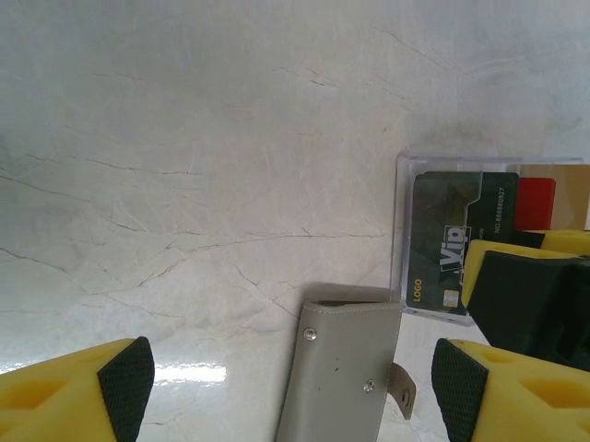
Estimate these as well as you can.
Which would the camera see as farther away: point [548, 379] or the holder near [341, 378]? holder near [341, 378]
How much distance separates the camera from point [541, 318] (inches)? 6.1
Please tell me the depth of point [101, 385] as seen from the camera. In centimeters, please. 7.0
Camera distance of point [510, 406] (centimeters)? 6.3
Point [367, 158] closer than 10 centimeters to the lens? no
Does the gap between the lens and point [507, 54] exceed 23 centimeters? yes
